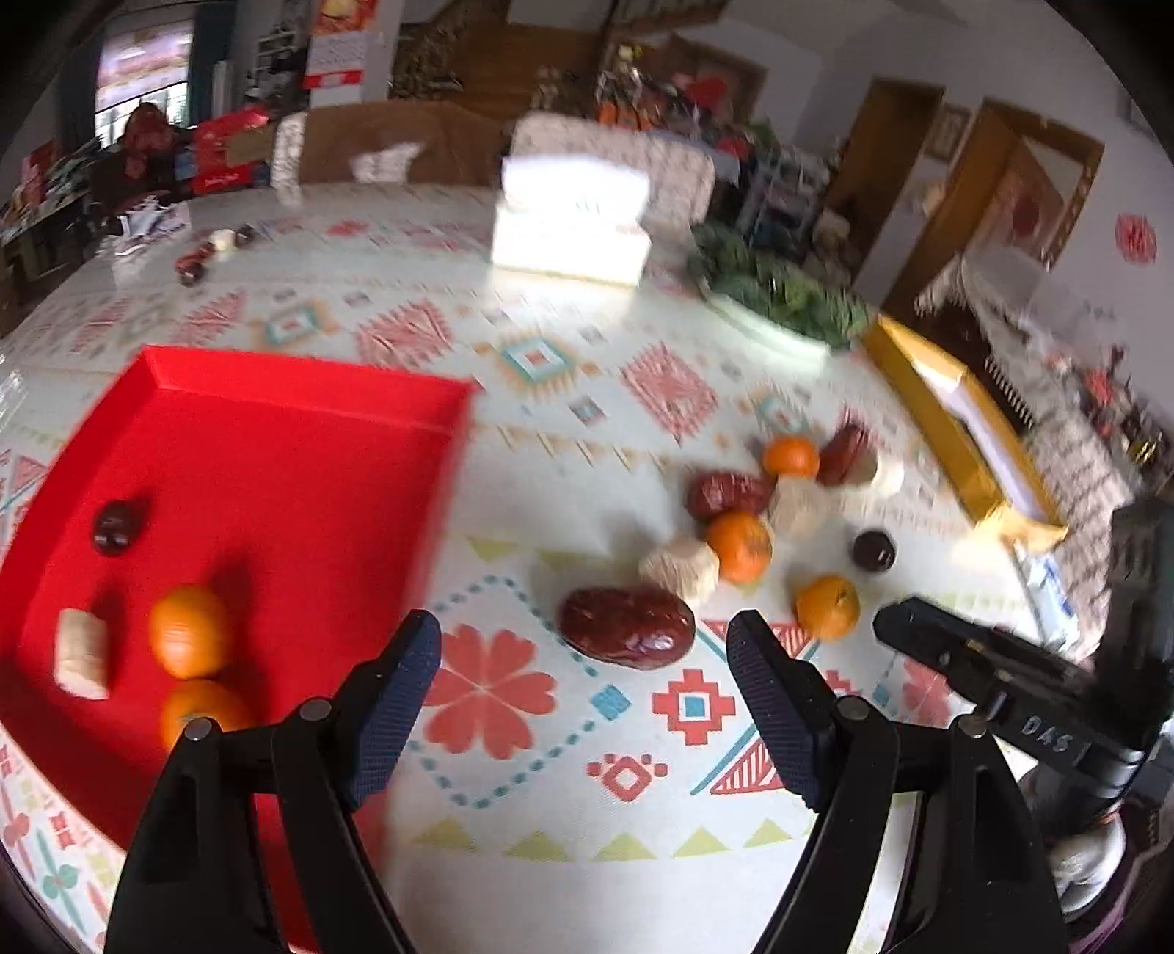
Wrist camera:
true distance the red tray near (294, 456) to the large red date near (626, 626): 176 millimetres
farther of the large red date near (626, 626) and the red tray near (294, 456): The red tray
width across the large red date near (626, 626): 30 millimetres
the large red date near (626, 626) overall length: 52 millimetres
